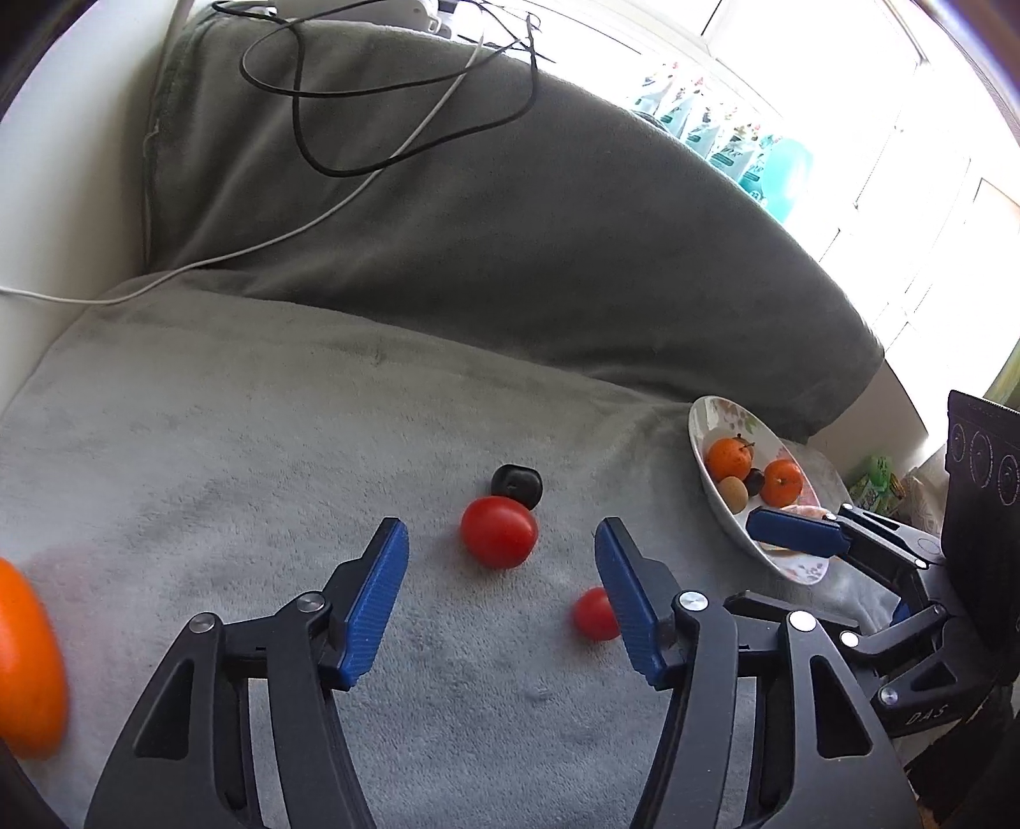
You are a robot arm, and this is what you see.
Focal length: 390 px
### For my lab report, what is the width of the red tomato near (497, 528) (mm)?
32 millimetres

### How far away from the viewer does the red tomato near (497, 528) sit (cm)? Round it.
15 centimetres

